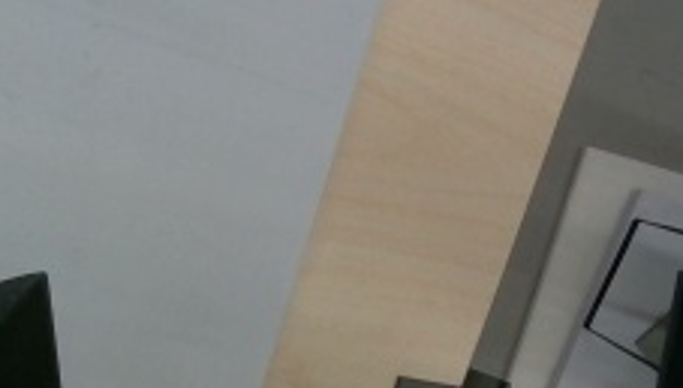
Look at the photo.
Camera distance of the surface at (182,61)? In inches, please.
About 12.3 in

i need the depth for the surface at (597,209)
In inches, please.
About 50.3 in

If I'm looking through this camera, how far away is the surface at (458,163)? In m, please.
About 0.378 m

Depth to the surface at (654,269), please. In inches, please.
About 50.2 in

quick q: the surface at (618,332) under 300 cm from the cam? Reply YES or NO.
YES

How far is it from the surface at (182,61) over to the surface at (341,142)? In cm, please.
About 9.5 cm

